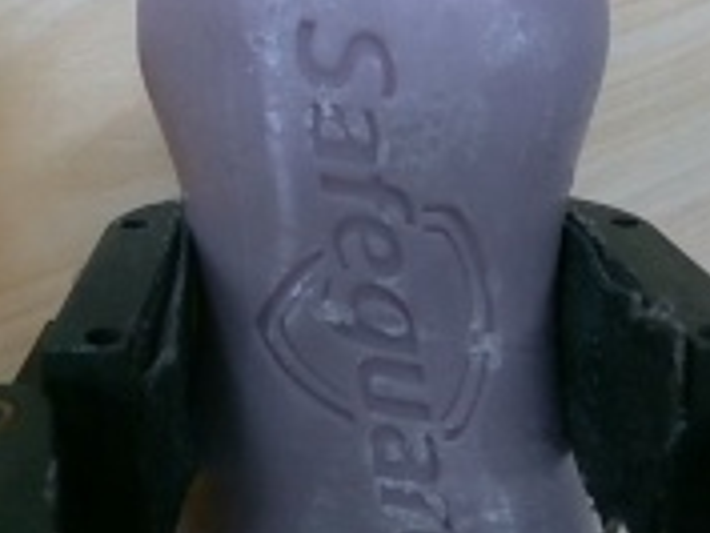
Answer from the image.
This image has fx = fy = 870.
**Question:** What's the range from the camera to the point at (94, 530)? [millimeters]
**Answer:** Estimated at 74 mm.

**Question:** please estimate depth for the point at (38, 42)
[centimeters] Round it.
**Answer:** It's about 15 cm away.

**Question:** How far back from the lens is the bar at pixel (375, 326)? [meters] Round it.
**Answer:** Its depth is about 0.08 m.

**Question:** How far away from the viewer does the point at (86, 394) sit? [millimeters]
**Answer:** Close to 70 mm.

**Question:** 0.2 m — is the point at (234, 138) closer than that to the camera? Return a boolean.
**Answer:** true

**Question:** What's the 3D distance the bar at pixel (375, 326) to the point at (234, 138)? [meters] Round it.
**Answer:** Around 0.02 m, point to point.

